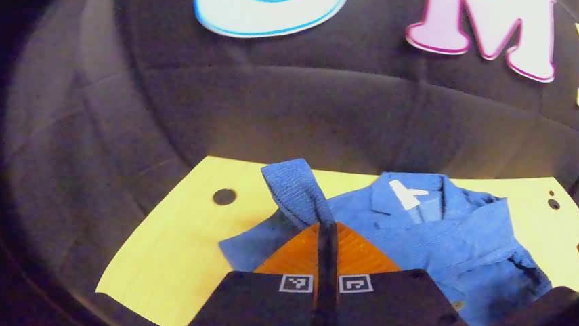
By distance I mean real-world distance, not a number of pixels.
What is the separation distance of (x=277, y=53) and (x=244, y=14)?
11.0cm

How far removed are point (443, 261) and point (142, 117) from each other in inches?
32.50

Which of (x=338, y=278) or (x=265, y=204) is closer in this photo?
(x=338, y=278)

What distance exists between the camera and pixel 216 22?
313 millimetres

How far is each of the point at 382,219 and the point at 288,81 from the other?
1.135ft

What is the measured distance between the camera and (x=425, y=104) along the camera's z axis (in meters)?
0.34

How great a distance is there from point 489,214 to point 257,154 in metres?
0.58

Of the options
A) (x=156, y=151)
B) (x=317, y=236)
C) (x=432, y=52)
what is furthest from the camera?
(x=156, y=151)

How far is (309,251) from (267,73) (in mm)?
369

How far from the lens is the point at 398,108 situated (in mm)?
362

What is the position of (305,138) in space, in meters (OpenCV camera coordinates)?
(0.035, -0.060, 0.470)

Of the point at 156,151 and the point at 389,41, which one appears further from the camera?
the point at 156,151

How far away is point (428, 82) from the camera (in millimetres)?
308

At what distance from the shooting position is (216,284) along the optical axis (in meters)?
0.28

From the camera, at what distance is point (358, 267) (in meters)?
0.09

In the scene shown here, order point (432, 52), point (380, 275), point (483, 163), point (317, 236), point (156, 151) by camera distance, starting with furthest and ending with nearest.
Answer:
point (156, 151), point (483, 163), point (432, 52), point (317, 236), point (380, 275)

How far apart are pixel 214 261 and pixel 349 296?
1.078 feet

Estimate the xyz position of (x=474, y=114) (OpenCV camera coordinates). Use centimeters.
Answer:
(37.4, -10.5, 31.3)

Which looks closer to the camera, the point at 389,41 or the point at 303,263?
the point at 303,263

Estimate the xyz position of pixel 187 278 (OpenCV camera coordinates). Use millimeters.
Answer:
(-180, 222, 289)

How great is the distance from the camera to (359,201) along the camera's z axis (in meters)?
0.42

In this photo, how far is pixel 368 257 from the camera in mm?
99

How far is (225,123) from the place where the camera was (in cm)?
49.9
